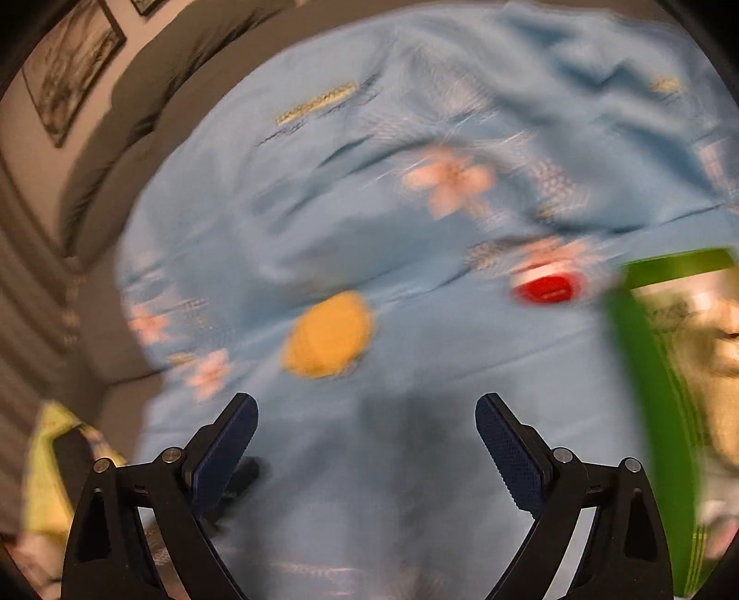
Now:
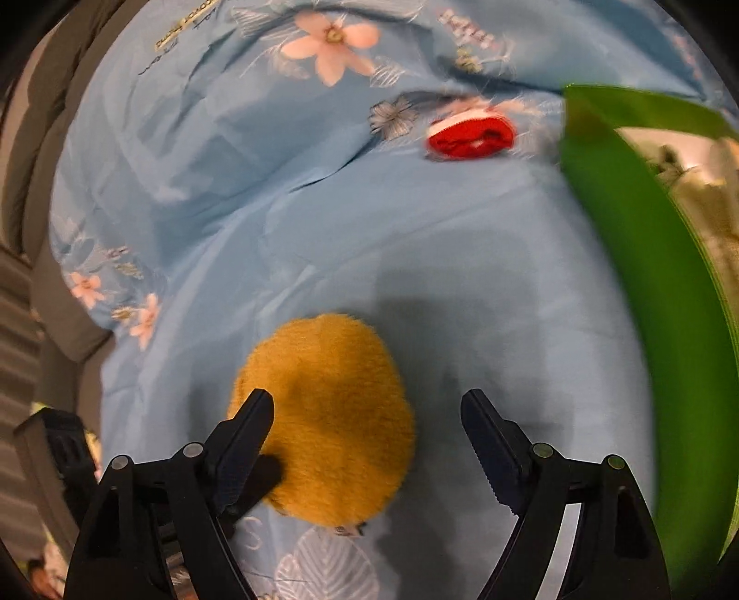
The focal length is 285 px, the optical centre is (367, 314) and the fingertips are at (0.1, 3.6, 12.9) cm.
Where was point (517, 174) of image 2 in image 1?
[580, 320]
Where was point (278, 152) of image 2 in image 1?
[385, 262]
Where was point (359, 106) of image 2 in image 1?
[464, 240]
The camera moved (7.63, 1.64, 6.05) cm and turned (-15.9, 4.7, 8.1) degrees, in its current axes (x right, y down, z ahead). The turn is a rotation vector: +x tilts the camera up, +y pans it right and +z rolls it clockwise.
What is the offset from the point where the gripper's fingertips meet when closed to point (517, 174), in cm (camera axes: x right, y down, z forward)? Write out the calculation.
In image 1: (580, 320)
Lens distortion: too large to triangulate
Depth: about 16.4 cm
Right of the camera: about 10.7 cm
Down from the camera: about -10.0 cm
Offset = (right, down, depth) - fingertips = (10.7, -10.0, 16.4) - (0.1, 3.6, 12.9) = (10.6, -13.6, 3.5) cm
Would closing now pinch that exact spot? no
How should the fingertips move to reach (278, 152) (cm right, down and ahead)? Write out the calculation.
In image 1: (385, 262)
Lens distortion: too large to triangulate
Depth: about 26.1 cm
Right of the camera: about -9.7 cm
Down from the camera: about -17.7 cm
Offset = (right, down, depth) - fingertips = (-9.7, -17.7, 26.1) - (0.1, 3.6, 12.9) = (-9.8, -21.3, 13.2) cm
Would closing now pinch that exact spot? no
